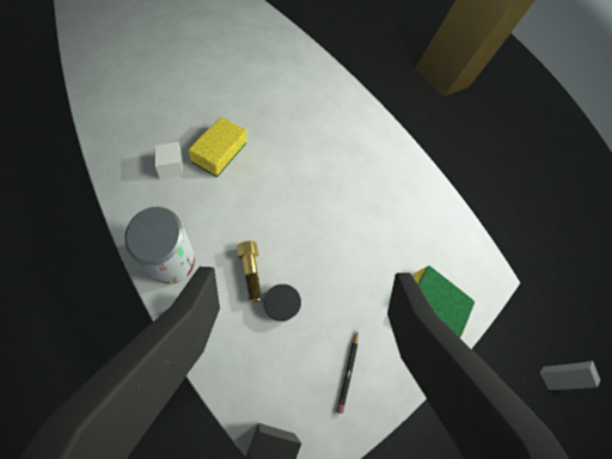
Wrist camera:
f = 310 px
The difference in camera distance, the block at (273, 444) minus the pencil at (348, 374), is -9.4 centimetres.
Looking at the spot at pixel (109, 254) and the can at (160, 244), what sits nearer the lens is the can at (160, 244).
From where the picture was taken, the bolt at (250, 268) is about 42.5 centimetres away.
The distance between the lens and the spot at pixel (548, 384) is 117.0 centimetres.
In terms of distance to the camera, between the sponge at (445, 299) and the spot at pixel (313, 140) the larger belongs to the spot at pixel (313, 140).
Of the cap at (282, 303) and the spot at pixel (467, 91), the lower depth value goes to the cap at (282, 303).
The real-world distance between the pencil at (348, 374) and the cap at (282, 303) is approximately 14.2 centimetres.
